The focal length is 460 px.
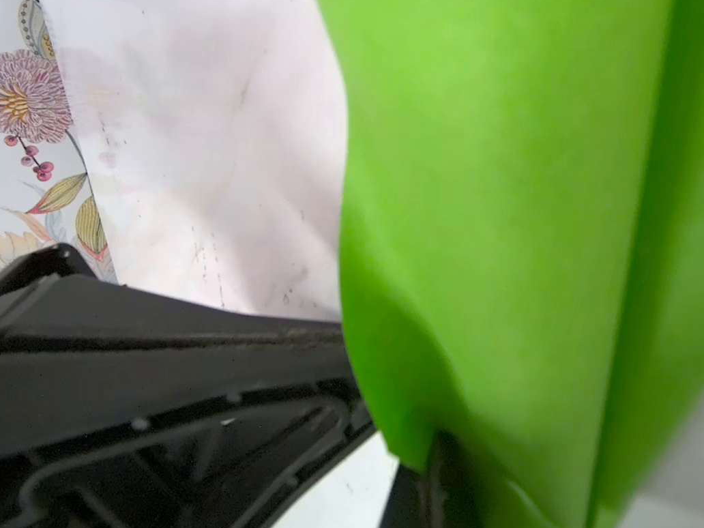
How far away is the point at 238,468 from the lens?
0.388 ft

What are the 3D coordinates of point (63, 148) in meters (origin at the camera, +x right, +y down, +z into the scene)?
(-0.317, -0.126, 0.559)

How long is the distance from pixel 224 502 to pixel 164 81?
14.8cm

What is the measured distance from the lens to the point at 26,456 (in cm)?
8.9

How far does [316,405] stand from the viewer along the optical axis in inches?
3.84

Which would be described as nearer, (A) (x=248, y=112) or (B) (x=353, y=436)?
(B) (x=353, y=436)

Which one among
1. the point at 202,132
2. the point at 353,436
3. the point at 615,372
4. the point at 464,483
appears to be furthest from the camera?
the point at 202,132

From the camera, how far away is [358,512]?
6.17 inches

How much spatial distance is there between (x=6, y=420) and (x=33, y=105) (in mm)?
557

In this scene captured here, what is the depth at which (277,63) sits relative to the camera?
10.8 cm

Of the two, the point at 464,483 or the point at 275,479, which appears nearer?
the point at 464,483

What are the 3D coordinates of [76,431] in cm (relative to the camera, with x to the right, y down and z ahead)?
(-4.4, 2.5, 8.8)

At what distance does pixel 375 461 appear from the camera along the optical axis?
135mm

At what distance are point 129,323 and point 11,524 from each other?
0.109 feet

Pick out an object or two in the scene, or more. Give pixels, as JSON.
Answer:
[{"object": "paper", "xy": [531, 95]}]

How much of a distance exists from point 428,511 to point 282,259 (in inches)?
3.34

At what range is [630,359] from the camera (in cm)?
5.7

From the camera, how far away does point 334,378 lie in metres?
0.095
